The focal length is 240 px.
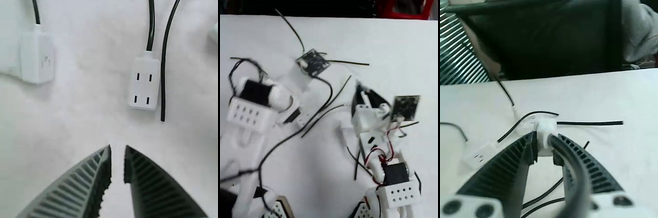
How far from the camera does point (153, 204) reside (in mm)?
90

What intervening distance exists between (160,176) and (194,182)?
6.12 inches

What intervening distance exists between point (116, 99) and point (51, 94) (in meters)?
0.067

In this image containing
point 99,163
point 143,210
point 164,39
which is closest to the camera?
point 143,210

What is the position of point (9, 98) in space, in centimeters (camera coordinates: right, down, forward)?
(-10.2, -1.0, 24.9)

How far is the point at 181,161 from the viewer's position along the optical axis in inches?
9.31

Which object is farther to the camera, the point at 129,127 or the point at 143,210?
the point at 129,127

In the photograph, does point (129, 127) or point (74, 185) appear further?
point (129, 127)

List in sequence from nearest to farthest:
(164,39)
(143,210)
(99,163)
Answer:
(143,210) < (99,163) < (164,39)

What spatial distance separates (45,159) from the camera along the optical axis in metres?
0.259

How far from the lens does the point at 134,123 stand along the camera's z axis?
0.771 ft

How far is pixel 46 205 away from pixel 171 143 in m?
0.166

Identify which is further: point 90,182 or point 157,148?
point 157,148

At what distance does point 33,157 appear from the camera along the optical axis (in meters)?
0.261

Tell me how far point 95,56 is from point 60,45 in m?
0.035

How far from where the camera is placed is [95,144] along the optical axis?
24.6 centimetres

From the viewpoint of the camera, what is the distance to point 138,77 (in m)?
0.223

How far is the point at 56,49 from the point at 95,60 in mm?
39

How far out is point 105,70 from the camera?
0.227m

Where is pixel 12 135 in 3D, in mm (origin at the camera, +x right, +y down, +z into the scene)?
(-103, 28, 259)

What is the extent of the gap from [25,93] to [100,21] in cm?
10.4

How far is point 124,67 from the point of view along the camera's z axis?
8.80 inches

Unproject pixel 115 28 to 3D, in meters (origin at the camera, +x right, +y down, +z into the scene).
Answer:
(0.006, -0.073, 0.216)
